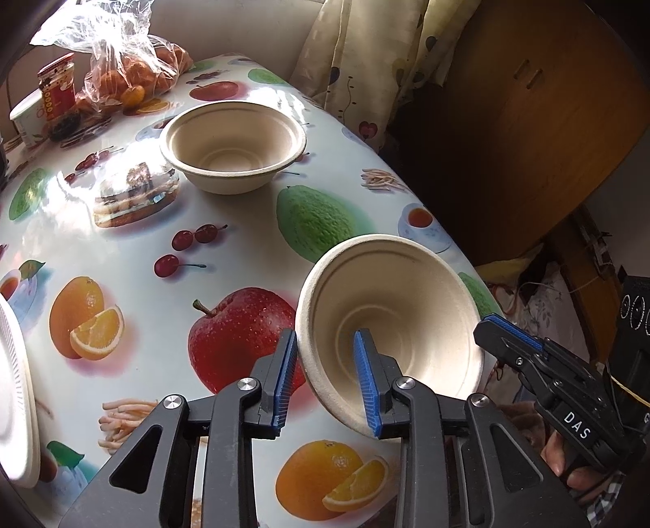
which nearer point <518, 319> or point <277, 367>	Point <277, 367>.
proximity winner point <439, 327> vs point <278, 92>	Point <439, 327>.
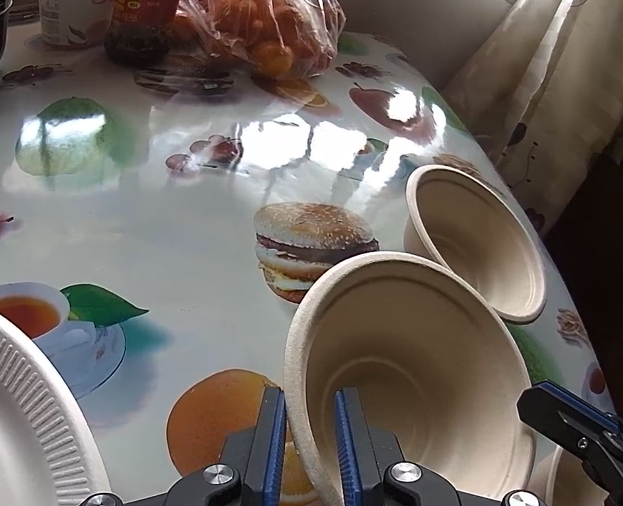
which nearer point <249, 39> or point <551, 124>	Point <249, 39>.
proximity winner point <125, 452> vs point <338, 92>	Point <125, 452>.
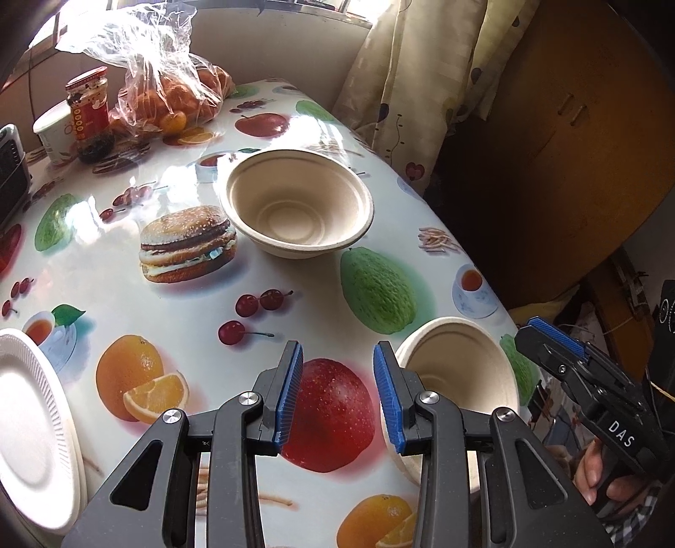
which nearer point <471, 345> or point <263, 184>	Point <471, 345>.
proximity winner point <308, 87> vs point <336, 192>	Point <336, 192>.
